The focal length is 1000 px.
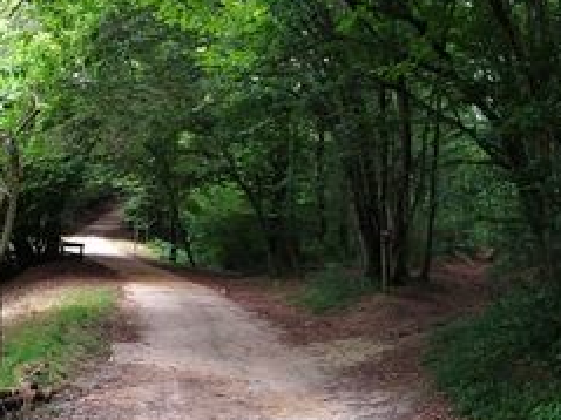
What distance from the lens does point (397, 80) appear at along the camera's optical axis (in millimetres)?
15792

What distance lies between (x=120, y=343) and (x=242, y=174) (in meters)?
14.7

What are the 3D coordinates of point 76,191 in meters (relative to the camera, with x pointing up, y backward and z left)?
(0.58, -30.06, 6.25)

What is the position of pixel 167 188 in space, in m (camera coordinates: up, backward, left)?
(0.66, -30.89, 3.53)

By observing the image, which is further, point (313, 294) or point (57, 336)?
point (313, 294)

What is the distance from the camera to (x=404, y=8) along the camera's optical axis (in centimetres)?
1305

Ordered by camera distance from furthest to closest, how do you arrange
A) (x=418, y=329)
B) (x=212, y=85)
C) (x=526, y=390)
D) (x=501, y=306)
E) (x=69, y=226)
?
(x=69, y=226), (x=212, y=85), (x=418, y=329), (x=501, y=306), (x=526, y=390)

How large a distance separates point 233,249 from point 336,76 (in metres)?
17.5

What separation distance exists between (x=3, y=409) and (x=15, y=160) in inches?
166

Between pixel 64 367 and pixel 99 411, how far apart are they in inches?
99.5

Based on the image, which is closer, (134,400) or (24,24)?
(134,400)

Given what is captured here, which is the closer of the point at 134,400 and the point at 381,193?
the point at 134,400

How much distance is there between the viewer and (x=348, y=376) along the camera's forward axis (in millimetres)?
12668

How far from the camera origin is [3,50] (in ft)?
41.6

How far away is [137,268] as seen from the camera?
30.7m

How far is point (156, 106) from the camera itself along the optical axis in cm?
1846

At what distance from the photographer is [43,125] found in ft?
52.5

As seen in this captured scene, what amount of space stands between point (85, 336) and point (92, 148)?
626cm

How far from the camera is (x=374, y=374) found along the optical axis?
41.4 feet

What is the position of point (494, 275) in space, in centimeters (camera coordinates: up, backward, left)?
(-75, -1164, -234)

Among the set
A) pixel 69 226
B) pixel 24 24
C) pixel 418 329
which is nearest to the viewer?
pixel 24 24

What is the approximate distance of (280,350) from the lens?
602 inches

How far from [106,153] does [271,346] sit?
25.4ft
